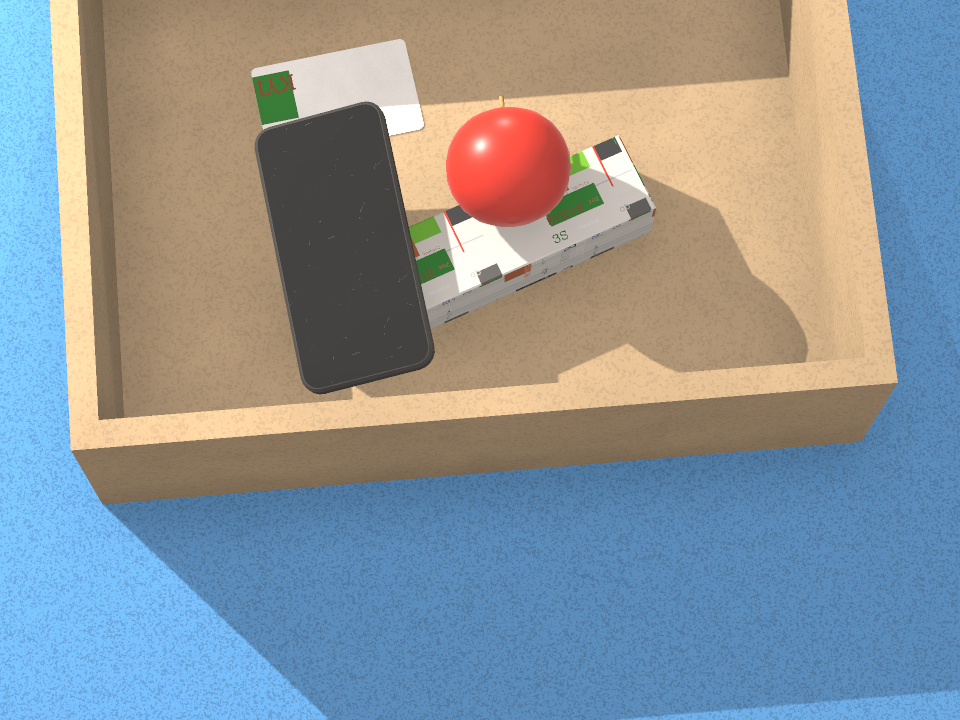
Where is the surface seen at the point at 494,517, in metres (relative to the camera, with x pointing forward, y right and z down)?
(1.382, 0.008, 0.082)

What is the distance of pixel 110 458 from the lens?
1288 millimetres

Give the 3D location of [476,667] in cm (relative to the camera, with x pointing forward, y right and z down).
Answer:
(136.0, -0.2, 15.8)

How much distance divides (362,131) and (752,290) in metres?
0.226

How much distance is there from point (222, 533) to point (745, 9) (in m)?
0.407

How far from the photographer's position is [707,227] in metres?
1.423

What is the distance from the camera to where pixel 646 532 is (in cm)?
138.0

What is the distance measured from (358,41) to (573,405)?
286 mm

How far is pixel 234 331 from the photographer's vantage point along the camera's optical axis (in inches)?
55.28

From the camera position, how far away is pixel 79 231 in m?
1.295

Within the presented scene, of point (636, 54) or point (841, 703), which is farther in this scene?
point (636, 54)

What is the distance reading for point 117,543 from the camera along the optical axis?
1376 mm

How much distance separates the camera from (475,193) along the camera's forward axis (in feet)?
4.364

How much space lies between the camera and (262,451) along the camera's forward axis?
4.268 ft

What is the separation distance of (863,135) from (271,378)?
33.5cm

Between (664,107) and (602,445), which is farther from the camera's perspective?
(664,107)

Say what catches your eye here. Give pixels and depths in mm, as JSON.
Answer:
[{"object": "card", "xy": [341, 86], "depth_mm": 1441}]

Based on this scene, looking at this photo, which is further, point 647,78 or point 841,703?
point 647,78
